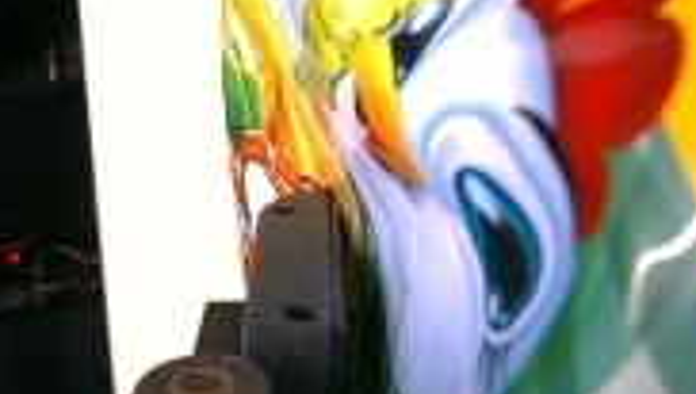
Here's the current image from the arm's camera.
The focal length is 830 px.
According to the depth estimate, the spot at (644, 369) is 5.5cm from the camera.
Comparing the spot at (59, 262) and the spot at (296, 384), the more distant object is the spot at (59, 262).
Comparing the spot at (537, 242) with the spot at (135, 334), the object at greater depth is the spot at (135, 334).
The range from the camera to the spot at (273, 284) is 10.0cm.
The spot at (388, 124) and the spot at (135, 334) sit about 46.4cm from each other.
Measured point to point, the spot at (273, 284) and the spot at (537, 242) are 4.4cm apart.
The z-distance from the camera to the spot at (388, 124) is 8.6cm.
